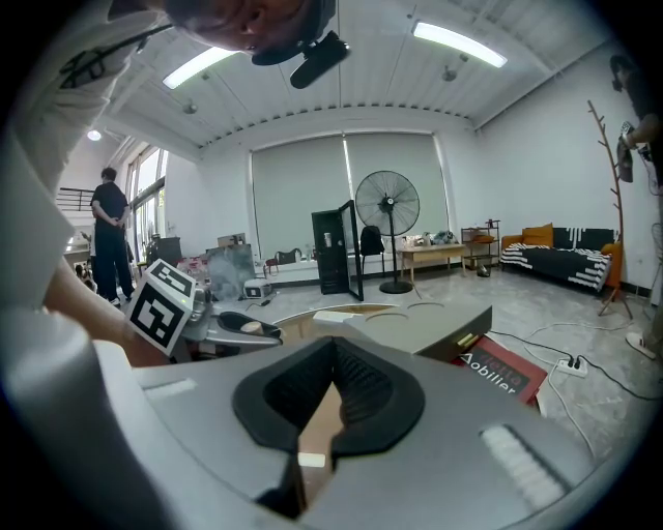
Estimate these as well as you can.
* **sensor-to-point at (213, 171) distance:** 7.5 ft
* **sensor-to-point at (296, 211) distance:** 8.2 ft
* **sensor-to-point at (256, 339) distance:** 0.6 ft
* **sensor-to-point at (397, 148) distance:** 7.4 ft
